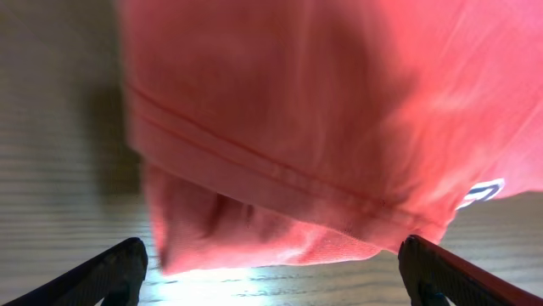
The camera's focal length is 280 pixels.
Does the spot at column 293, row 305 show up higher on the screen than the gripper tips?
no
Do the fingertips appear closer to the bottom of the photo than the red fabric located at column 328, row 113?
yes
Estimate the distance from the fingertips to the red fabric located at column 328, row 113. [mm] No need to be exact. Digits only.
71
